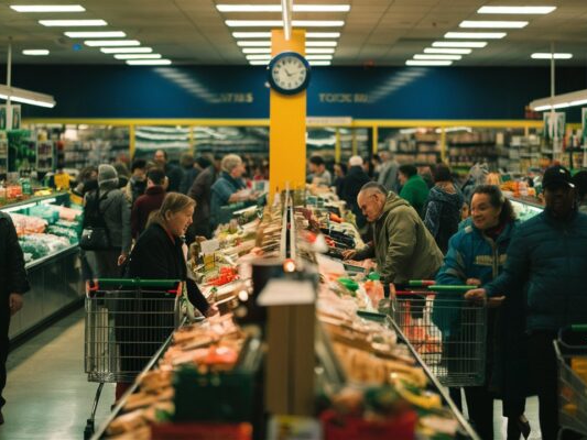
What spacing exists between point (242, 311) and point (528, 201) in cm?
953

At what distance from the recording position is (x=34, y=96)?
17.9 meters

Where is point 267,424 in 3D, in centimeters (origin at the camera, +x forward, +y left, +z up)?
(250, 7, -51)

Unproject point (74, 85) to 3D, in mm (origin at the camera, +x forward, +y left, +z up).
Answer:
(22112, 4840, 2979)

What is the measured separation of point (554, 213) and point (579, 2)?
8199mm

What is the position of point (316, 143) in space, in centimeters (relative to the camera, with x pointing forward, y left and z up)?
(2191, -51, 167)

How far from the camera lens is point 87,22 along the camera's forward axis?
1450 cm

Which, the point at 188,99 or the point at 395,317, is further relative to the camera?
the point at 188,99

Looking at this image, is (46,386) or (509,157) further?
(509,157)

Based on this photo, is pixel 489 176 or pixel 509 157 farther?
pixel 509 157

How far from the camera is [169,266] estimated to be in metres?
5.93

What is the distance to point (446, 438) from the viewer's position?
2924 millimetres

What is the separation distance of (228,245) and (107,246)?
89.8 inches

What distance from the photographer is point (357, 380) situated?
9.46ft

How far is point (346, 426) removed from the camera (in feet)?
7.46

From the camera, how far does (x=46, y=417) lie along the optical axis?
672cm

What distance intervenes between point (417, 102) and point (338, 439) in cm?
2041

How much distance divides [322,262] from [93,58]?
16.0 m

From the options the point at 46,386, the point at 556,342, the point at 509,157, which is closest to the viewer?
the point at 556,342

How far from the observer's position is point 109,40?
16.9 metres

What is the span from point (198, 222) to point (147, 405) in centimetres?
960

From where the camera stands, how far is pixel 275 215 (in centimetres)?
819

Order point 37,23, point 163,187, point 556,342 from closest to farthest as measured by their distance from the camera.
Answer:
point 556,342 < point 163,187 < point 37,23
